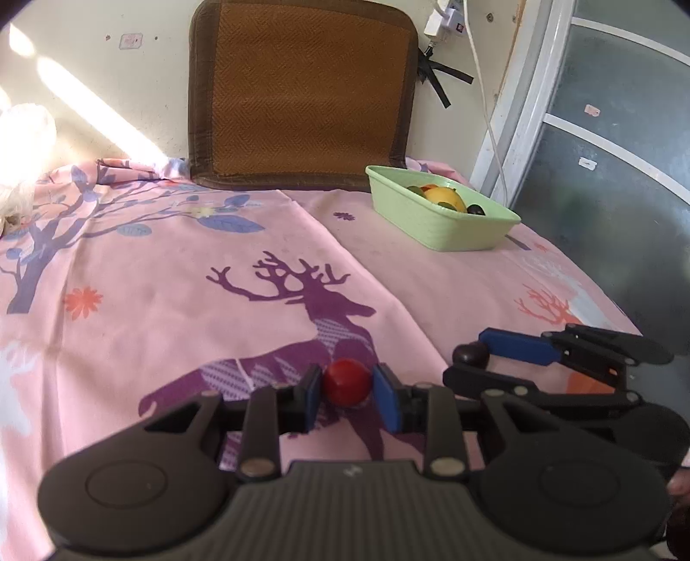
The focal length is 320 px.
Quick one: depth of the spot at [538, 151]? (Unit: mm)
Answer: Roughly 581 mm
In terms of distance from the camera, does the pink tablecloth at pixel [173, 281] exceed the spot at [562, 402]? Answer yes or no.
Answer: Yes
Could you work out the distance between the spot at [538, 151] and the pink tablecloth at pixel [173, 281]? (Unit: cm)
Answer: Roughly 73.5 cm
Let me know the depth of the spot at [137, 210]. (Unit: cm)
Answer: Roughly 28.6 cm
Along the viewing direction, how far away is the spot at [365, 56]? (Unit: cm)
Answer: Roughly 42.2 cm
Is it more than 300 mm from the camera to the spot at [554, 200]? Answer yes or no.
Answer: Yes
